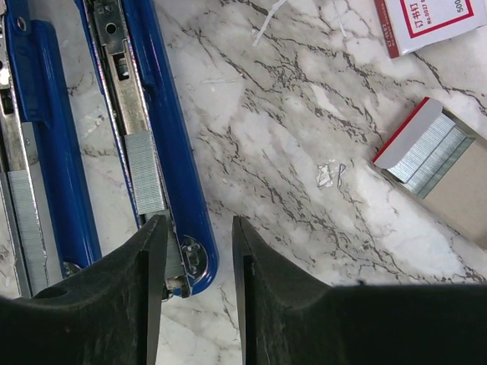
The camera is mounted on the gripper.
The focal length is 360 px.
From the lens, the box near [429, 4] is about one hundred fifty-four millimetres away.
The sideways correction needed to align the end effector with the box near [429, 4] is ninety-eight millimetres to the right.
